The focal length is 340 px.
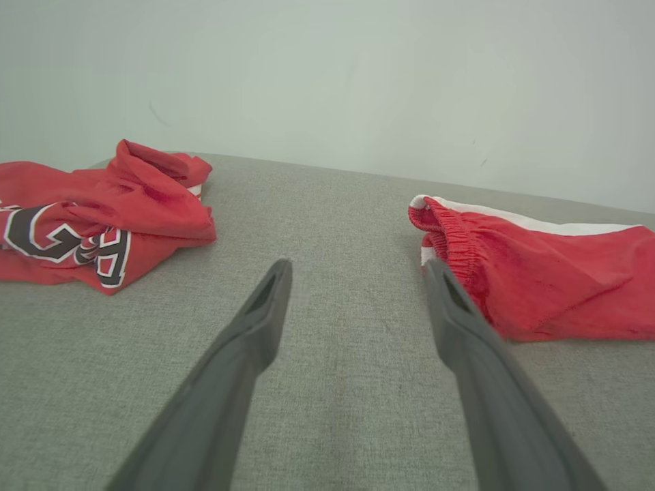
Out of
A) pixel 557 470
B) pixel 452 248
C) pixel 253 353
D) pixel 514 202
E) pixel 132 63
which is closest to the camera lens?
pixel 557 470

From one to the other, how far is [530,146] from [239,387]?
64.3 centimetres

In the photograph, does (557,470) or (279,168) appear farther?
(279,168)

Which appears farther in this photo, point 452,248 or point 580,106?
point 580,106

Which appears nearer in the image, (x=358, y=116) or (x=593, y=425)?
(x=593, y=425)

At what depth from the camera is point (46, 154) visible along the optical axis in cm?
57.1

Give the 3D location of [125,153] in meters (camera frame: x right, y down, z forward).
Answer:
(-0.132, -0.060, 0.222)

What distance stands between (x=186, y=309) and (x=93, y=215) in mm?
83

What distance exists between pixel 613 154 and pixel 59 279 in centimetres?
79.8

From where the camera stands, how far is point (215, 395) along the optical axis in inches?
2.56

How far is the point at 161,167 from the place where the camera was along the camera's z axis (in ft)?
0.831

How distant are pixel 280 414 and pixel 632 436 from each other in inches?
8.02

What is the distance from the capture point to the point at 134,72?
19.69 inches

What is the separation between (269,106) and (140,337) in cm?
42.0

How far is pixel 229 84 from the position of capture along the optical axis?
50.6 cm

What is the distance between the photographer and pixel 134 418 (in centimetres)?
17.0

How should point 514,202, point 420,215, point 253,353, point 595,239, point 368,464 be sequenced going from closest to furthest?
point 253,353 < point 368,464 < point 420,215 < point 595,239 < point 514,202

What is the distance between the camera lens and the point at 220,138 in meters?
0.551

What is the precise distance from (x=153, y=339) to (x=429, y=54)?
50.7 cm

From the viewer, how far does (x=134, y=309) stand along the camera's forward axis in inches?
8.54

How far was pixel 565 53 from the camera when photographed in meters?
0.468

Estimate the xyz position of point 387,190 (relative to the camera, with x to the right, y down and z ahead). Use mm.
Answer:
(70, -64, 384)

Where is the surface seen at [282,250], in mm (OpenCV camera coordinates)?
(-36, 4, 269)
